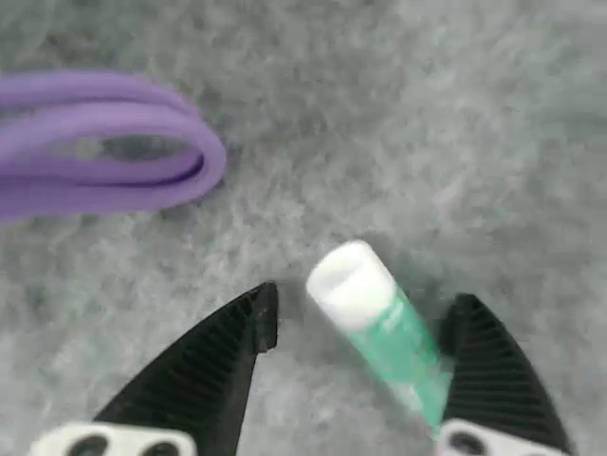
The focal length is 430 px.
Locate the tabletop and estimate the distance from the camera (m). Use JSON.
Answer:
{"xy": [493, 124], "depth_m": 0.110}

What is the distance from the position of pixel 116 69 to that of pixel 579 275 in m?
0.138

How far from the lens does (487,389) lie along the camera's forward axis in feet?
0.285

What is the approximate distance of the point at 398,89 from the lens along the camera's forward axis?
0.346ft

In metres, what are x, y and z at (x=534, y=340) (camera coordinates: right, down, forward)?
(0.069, 0.035, 0.135)

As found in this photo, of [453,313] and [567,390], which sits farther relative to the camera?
[567,390]

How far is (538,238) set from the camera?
0.401 ft

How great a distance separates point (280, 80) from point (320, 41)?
0.013 meters

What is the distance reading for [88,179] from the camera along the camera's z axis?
9.8 centimetres

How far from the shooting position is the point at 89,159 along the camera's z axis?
105 mm

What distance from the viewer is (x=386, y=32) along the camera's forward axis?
10.1 cm

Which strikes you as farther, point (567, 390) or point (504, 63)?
point (567, 390)

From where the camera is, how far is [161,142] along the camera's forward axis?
106mm

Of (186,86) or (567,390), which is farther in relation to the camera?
(567,390)

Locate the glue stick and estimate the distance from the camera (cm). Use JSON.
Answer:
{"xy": [379, 318], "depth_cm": 10.5}

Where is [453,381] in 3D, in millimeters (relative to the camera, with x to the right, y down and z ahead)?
(29, 32, 89)

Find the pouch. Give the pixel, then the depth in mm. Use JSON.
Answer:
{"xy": [114, 197], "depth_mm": 100}

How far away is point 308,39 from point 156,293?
3.07 inches

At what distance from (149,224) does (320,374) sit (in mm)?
68

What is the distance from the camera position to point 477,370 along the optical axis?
9.2 centimetres
